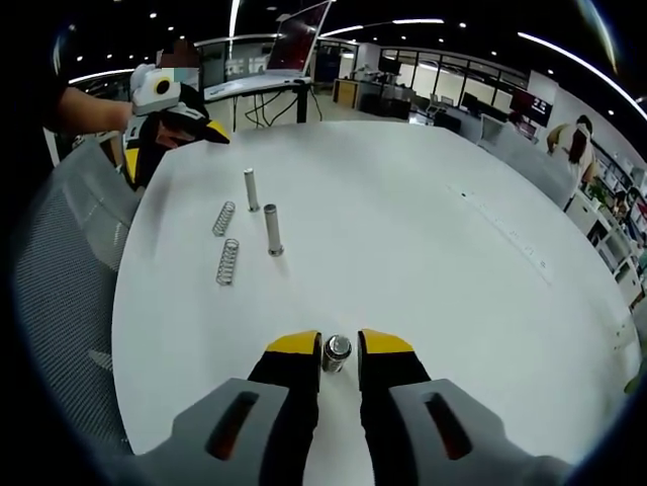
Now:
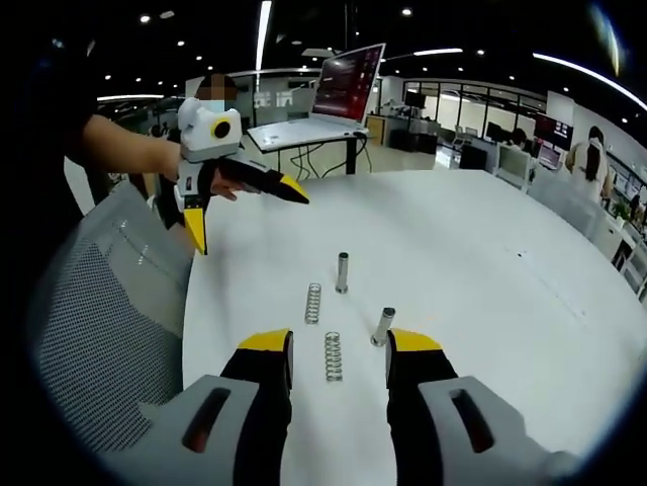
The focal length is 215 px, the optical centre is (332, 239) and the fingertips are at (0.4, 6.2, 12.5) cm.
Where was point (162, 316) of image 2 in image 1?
[106, 254]
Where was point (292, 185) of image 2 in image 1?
[217, 128]
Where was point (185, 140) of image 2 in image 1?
[135, 98]
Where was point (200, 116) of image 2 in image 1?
[147, 78]
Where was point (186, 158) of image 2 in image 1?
[135, 113]
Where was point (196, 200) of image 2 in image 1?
[136, 143]
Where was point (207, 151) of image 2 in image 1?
[151, 105]
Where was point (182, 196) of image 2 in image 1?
[126, 141]
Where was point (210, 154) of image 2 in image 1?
[153, 108]
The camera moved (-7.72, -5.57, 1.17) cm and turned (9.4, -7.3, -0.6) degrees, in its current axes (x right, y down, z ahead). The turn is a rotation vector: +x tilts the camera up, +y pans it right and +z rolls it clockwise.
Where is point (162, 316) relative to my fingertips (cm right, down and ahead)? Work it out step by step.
In image 1: (106, 254)
Lens distortion: too large to triangulate
Estimated depth ~ 19.7 cm
Right of the camera ~ -21.9 cm
Down from the camera ~ 9.9 cm
Offset = (right, down, depth) - fingertips = (-21.9, 9.9, 19.7) - (0.4, 6.2, 12.5) = (-22.3, 3.7, 7.2) cm
If I closed now, would that point be between the fingertips? no
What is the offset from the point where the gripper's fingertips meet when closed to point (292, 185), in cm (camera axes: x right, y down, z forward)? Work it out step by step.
In image 1: (217, 128)
Lens distortion: too large to triangulate
Estimated depth ~ 27.0 cm
Right of the camera ~ -5.2 cm
Down from the camera ~ -6.9 cm
Offset = (right, down, depth) - fingertips = (-5.2, -6.9, 27.0) - (0.4, 6.2, 12.5) = (-5.6, -13.1, 14.5) cm
If I closed now, would that point be between the fingertips? no
